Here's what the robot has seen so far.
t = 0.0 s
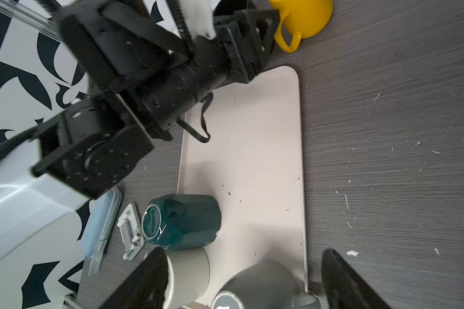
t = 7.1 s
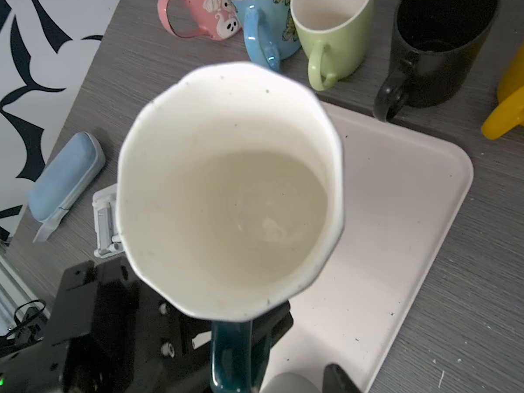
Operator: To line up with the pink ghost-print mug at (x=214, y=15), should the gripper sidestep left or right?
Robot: left
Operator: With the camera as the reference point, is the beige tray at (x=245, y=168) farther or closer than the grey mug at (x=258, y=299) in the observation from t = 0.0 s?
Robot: farther
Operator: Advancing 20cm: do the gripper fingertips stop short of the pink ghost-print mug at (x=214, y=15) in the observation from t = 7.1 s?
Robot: yes
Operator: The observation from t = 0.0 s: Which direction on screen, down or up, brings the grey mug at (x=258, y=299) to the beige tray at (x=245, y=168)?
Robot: up
